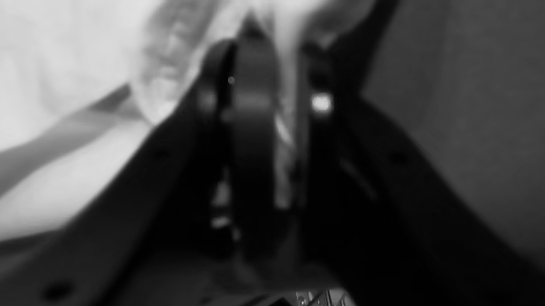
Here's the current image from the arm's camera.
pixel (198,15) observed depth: 124 millimetres
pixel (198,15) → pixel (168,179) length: 60 millimetres
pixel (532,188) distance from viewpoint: 116 millimetres
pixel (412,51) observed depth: 125 millimetres
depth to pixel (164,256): 75 millimetres
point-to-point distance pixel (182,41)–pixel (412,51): 56 millimetres
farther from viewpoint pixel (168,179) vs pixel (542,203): Pixel (542,203)
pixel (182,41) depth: 127 millimetres
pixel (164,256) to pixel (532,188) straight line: 84 millimetres
